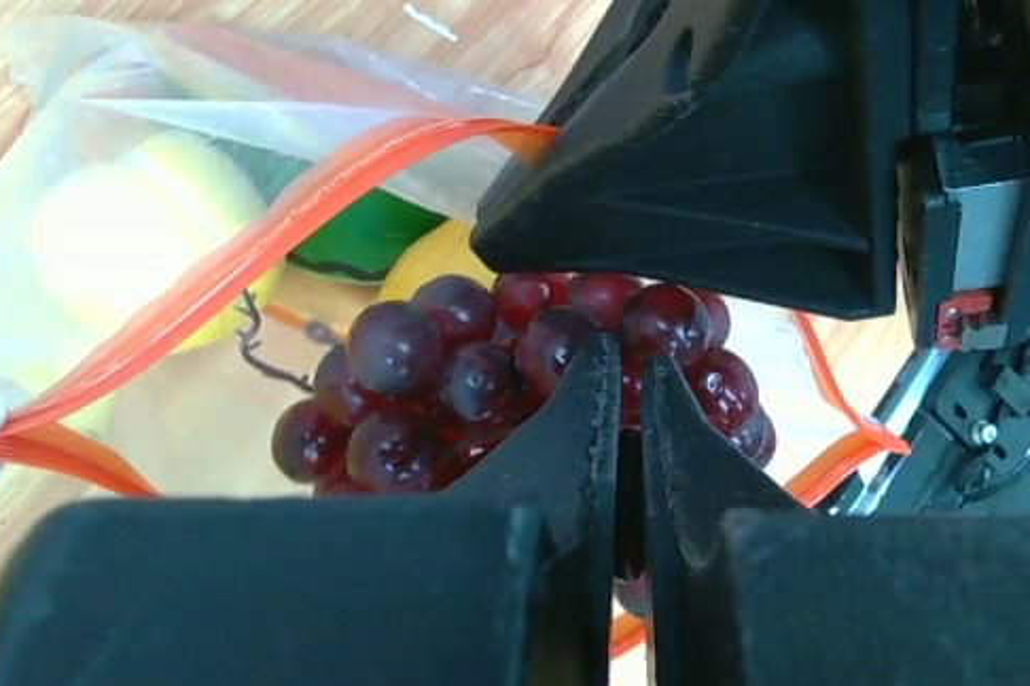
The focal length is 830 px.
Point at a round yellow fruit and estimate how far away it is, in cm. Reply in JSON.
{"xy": [121, 227], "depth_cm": 22.3}
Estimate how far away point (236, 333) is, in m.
0.330
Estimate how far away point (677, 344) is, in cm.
15.5
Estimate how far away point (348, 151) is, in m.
0.131
